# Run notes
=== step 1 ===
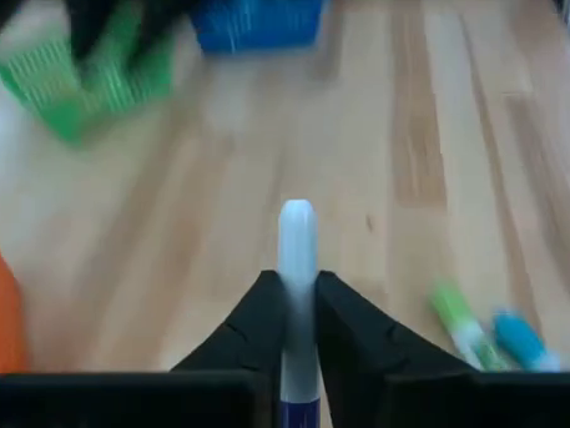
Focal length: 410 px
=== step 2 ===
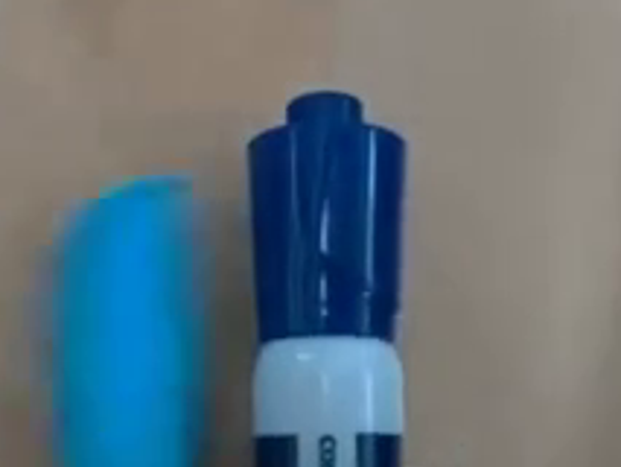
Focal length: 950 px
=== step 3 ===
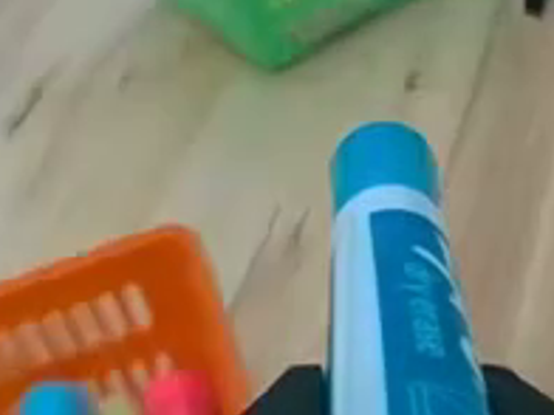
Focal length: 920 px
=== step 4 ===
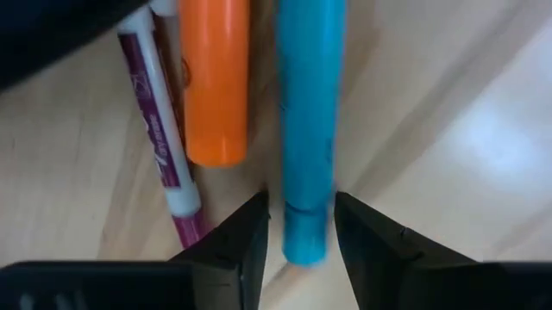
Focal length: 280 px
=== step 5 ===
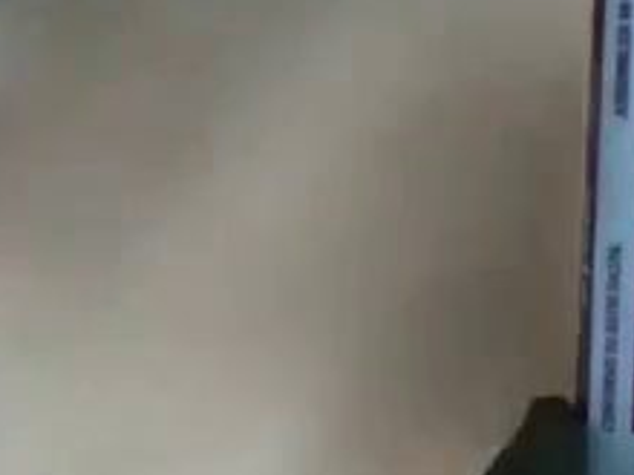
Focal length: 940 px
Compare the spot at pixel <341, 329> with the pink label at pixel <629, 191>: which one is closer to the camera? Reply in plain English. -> Pretty sure it's the pink label at pixel <629, 191>.
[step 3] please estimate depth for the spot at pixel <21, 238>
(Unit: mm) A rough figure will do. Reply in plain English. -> It's roughly 327 mm from the lens.
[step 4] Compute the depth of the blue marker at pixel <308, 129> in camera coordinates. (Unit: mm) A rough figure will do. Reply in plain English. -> The depth is 83 mm.
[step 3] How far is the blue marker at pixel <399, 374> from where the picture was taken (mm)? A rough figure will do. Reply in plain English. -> Roughly 89 mm from the viewpoint.
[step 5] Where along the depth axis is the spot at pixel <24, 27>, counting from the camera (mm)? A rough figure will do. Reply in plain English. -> Looks like 110 mm.
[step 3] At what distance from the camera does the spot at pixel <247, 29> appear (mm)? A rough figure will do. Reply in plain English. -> It's roughly 348 mm from the lens.
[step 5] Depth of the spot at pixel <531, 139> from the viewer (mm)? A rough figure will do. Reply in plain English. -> Close to 106 mm.
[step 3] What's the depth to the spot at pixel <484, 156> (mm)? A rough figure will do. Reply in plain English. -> 311 mm.
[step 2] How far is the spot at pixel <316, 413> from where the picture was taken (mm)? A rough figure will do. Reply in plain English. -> Approximately 91 mm.
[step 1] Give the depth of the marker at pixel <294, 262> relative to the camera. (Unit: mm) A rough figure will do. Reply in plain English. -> It's about 100 mm away.
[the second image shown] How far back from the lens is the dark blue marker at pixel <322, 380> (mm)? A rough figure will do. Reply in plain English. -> It's roughly 92 mm from the lens.
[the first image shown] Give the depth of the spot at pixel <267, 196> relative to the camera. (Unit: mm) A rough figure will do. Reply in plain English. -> Its depth is about 317 mm.
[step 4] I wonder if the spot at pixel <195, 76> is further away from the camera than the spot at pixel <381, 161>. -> No
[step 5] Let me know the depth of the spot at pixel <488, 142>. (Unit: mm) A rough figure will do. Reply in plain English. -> About 107 mm from the camera.
